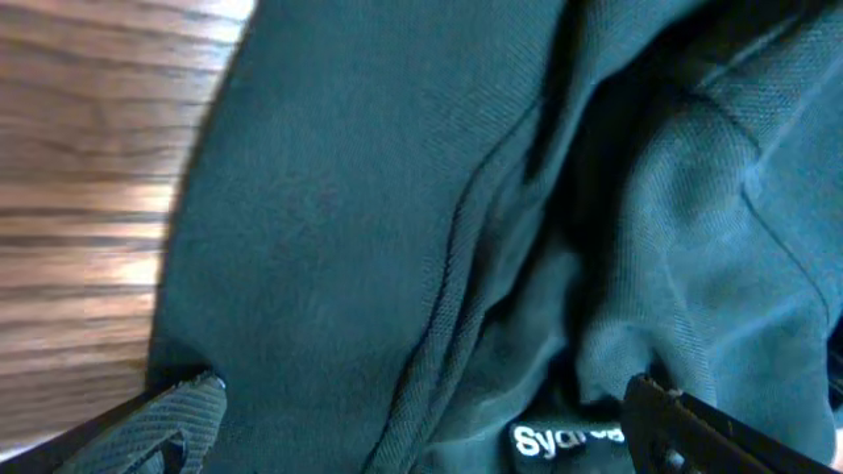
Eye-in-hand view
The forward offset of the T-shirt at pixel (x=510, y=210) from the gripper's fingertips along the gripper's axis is 2.6 centimeters.
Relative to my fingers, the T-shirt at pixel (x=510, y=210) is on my right.
